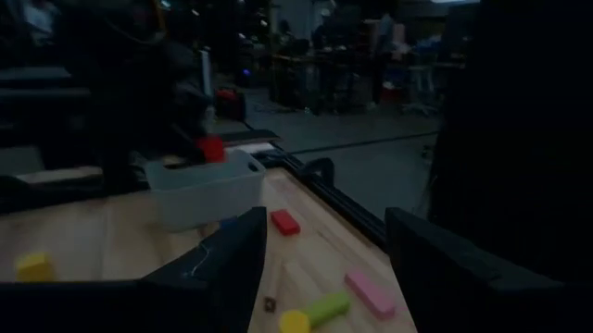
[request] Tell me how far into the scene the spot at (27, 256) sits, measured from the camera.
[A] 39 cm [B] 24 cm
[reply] A
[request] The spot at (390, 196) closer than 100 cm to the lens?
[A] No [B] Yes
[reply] A
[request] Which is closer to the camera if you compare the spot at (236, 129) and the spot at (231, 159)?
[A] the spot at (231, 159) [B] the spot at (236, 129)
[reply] A
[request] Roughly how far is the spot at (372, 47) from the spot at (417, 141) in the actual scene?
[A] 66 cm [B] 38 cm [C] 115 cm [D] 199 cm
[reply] D
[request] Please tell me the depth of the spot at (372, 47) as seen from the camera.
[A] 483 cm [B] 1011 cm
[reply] A
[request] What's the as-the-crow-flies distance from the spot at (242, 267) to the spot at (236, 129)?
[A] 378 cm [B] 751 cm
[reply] A
